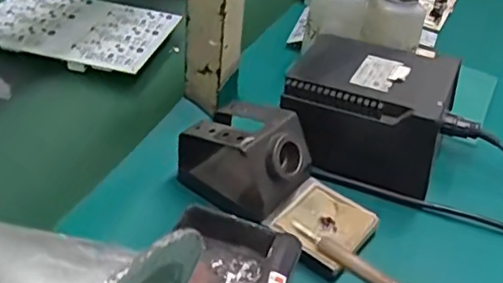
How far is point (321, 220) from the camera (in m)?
0.442
